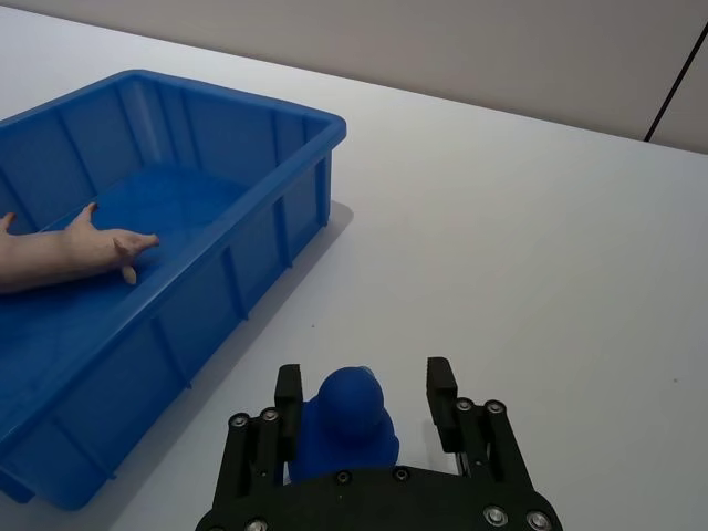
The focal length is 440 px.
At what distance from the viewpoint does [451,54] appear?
445 millimetres

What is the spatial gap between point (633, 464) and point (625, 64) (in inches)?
14.08

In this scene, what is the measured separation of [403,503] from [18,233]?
282 mm

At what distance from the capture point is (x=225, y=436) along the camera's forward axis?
195 millimetres

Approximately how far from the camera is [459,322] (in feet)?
0.814

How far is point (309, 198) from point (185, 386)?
0.128 meters

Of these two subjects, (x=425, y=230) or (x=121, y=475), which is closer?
(x=121, y=475)

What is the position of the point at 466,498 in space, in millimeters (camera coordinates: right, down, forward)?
(27, 56, 104)

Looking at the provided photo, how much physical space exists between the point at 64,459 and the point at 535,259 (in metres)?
0.271

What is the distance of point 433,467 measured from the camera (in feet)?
0.618

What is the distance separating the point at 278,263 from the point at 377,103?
26.1cm

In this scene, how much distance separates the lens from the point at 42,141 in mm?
264

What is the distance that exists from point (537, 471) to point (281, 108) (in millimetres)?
244

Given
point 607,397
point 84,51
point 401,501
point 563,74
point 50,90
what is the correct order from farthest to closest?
point 84,51 → point 50,90 → point 563,74 → point 607,397 → point 401,501

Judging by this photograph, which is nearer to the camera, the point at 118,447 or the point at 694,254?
the point at 118,447

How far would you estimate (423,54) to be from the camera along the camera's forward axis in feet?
1.496

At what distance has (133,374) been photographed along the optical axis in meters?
0.170

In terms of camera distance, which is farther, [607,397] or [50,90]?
[50,90]

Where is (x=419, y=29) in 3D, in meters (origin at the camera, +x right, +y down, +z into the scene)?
(0.069, -0.242, 0.441)

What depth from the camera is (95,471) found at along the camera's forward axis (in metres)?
0.169

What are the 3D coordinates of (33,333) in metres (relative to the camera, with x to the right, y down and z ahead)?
(-0.170, 0.036, 0.231)

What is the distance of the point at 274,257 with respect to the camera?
0.251 meters

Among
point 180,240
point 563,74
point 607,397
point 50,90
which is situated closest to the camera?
point 607,397
